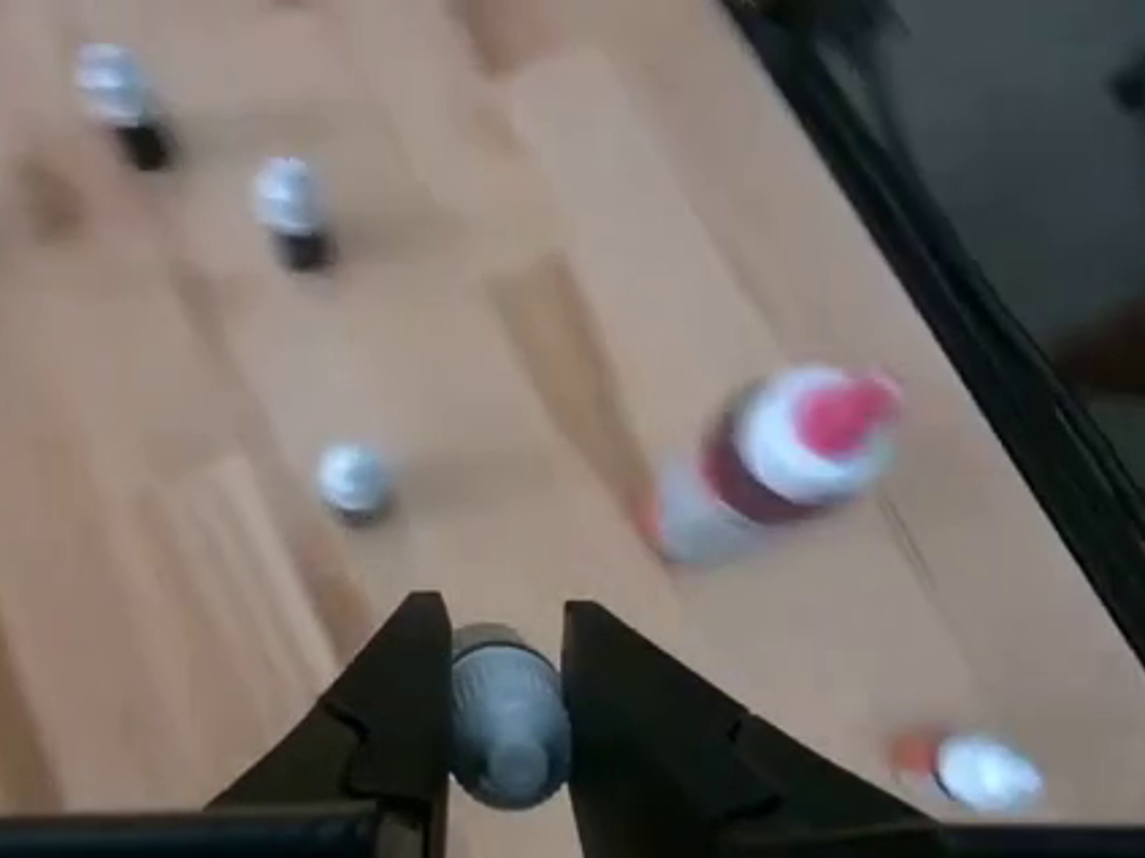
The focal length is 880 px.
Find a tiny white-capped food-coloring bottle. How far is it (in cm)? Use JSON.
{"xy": [504, 710], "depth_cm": 9.1}
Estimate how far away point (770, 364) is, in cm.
30.1
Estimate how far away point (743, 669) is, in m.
0.277
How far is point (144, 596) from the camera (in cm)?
27.7
